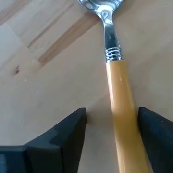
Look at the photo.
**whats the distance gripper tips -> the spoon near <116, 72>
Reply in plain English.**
The gap is 3.1cm.

